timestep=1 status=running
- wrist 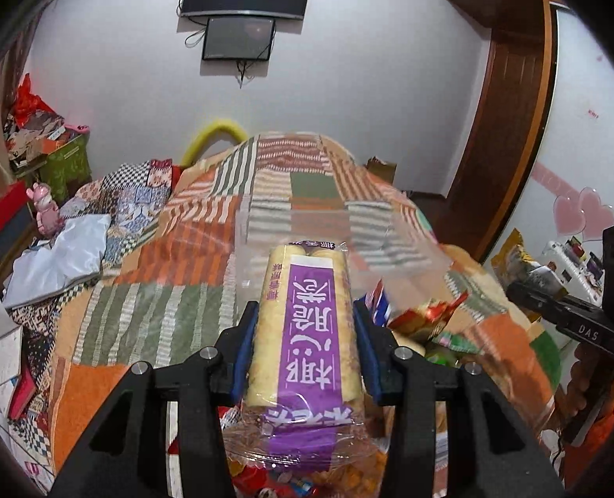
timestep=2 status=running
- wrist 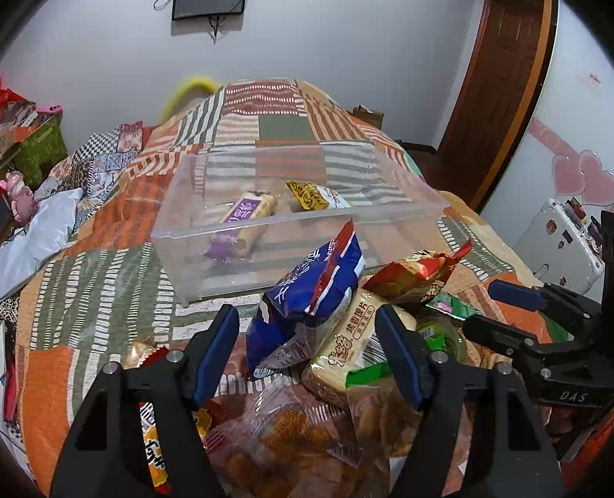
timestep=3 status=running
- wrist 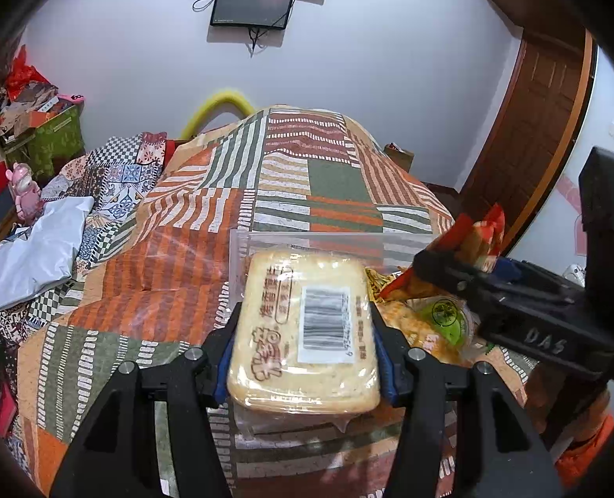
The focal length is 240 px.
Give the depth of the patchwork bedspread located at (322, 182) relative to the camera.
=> 40.8 cm.
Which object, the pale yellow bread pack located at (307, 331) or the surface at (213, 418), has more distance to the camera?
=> The surface at (213, 418).
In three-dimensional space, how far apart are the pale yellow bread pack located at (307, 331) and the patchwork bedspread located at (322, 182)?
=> 35.5 cm.
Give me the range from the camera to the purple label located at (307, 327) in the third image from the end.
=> 9.4 cm.
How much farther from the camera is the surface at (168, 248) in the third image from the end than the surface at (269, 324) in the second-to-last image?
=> 21.7 cm.
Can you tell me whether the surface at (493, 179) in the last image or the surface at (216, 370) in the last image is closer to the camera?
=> The surface at (216, 370) in the last image.
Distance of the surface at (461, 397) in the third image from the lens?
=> 6.0 cm.
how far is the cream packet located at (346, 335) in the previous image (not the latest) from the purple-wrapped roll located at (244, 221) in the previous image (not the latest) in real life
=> 9.9 cm.
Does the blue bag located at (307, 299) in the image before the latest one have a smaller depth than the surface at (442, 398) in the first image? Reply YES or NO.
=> NO.
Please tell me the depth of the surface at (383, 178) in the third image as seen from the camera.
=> 46.7 cm.
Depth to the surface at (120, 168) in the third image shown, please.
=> 59.7 cm.
